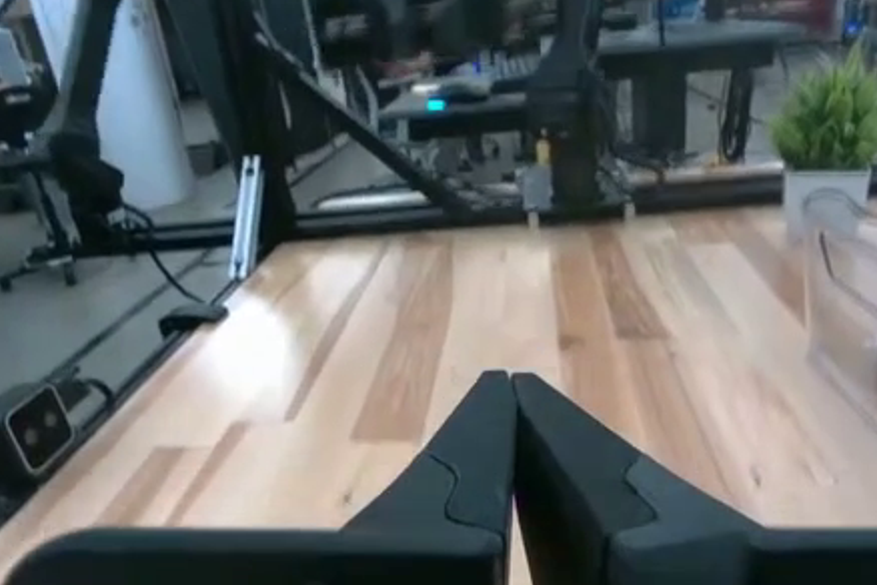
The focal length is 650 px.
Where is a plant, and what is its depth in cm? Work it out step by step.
Location: (833, 121)
Edge pixels: (807, 77), (860, 169)
Span in the image = sqrt((860 - 807)**2 + (169 - 77)**2) = 106 px
Real span ~ 9.3 cm
Distance from the camera = focal length * real span / span in the image = 650 * 9.3 / 106 = 57.0 cm
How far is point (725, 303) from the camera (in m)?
0.51
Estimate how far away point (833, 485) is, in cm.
32.0
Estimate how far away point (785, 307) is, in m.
0.50
